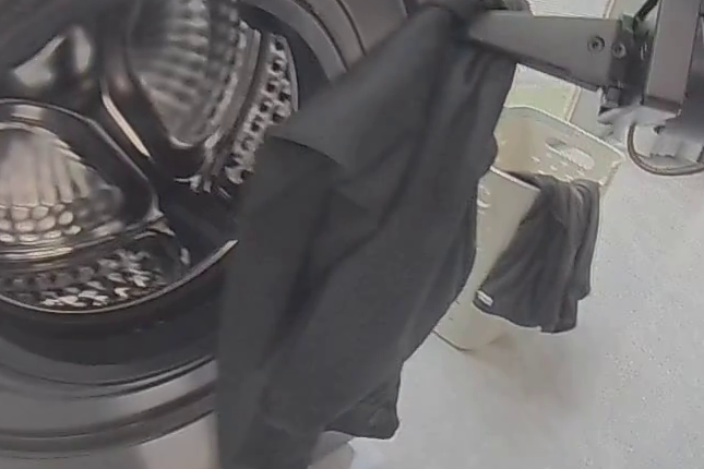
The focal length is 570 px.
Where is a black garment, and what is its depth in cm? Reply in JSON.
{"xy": [537, 285], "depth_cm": 84.9}
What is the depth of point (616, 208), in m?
1.708
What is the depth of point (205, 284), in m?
0.510
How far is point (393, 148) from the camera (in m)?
0.243
